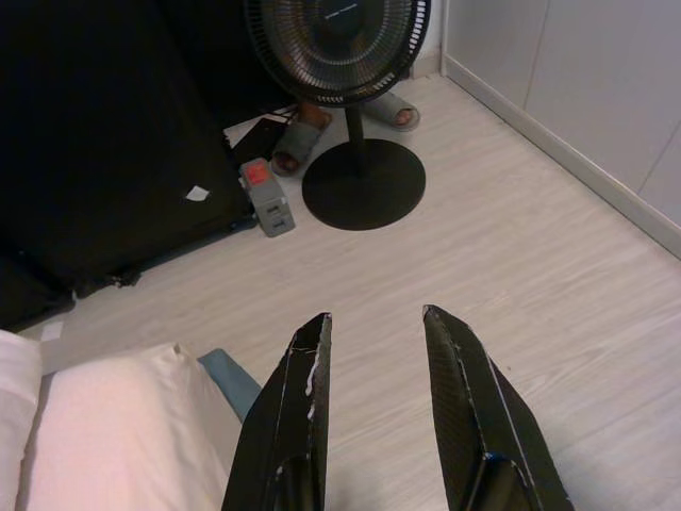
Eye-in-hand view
What's the depth to the spot at [462, 113]? I need it in mm. Digits only.
1254

What's the depth to the spot at [327, 247]? I need it in mm. Digits only.
1035

What's the depth to the spot at [308, 484]? I need it in mm. Digits only.
68

What's the depth to the spot at [374, 264]? I need it in mm. Digits only.
990

What's the depth to the spot at [39, 330]? I need it in mm. Digits only.
998

